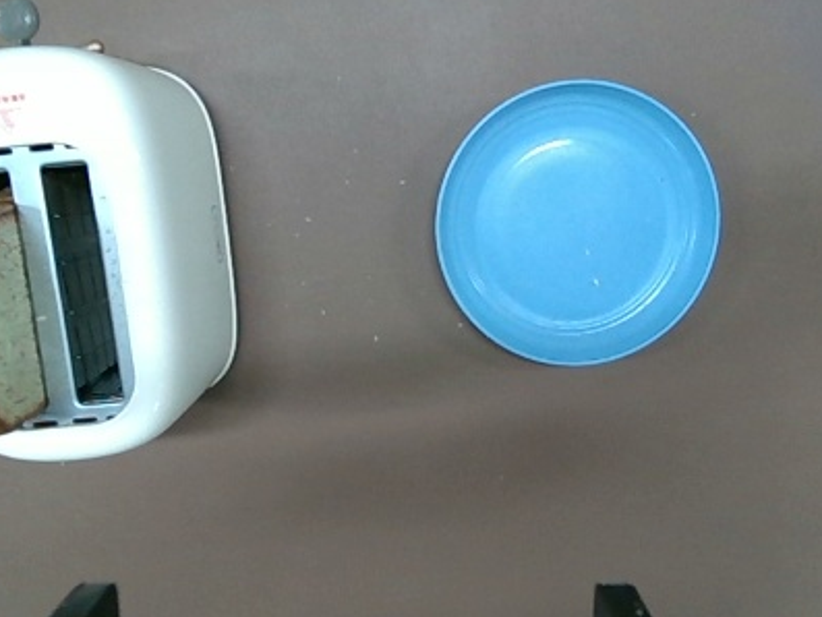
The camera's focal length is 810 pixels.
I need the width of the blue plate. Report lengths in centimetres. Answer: That'd be about 19.7 centimetres.
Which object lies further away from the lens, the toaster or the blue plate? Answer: The blue plate is more distant.
